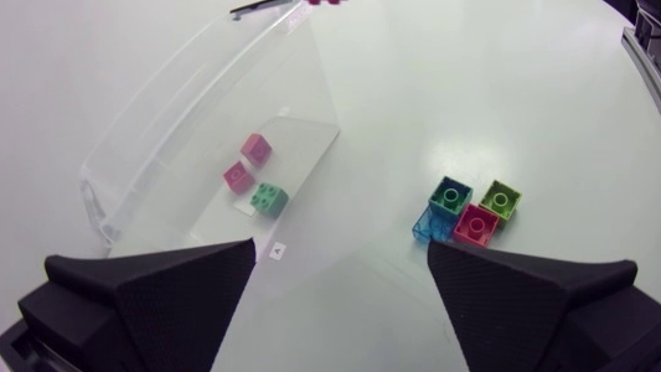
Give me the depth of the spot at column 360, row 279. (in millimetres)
I'd say 249 millimetres.
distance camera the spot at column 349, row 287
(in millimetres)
Roughly 249 millimetres.
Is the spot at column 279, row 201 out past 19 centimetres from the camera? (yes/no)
Yes.
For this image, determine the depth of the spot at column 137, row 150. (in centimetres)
27.9 centimetres.
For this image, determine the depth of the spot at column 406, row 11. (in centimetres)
Close to 50.5 centimetres.
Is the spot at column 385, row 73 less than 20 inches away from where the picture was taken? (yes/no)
Yes.
